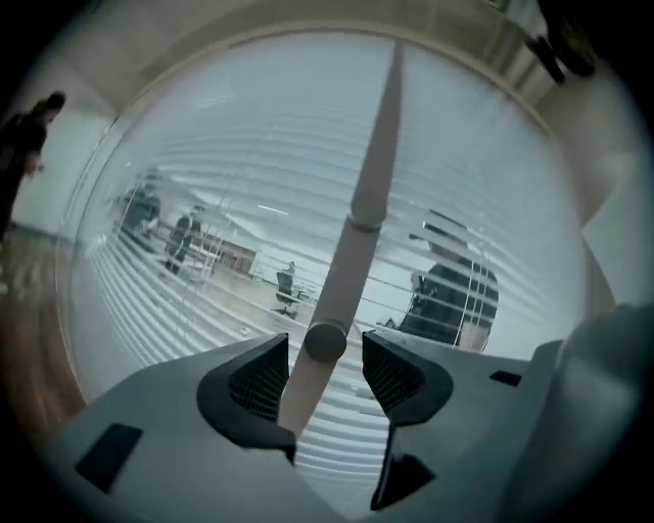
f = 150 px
> Compute the norm of the vector from the surface at <425, 237> to the surface at <334, 211>. (in inches) Tell me briefly.
The distance is about 4.0 in.
> The surface at <372, 219>: more than 8.3 in from the lens or not? Write 1 for yes and 0 for no.
0
> How far would I have to move to get from the surface at <372, 219> to the surface at <274, 200> in a straight line, in inches? Tell me briefly.
Roughly 4.0 in.
> What is the depth value of the surface at <334, 211>, in inches? Tell me briefly.
Somewhere near 5.8 in.
> How much is the distance from the surface at <434, 314> to the surface at <330, 293>, in inches? Tell me briefly.
It's about 4.7 in.
> How much farther off is the surface at <213, 158> than the surface at <434, 314>, in inches? Tell me briefly.
It's 0.9 in deeper.
